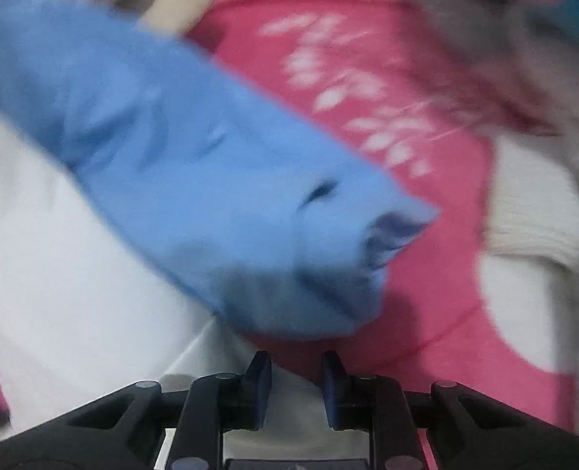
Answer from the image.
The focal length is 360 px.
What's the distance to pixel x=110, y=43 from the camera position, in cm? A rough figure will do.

16 centimetres.

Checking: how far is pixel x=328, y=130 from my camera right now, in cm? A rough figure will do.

22 centimetres.

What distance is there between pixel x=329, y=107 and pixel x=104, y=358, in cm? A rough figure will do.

19 centimetres.

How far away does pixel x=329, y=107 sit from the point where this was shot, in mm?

225 millimetres.

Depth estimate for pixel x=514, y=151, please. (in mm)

184 millimetres.

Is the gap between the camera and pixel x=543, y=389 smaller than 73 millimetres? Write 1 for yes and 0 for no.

0

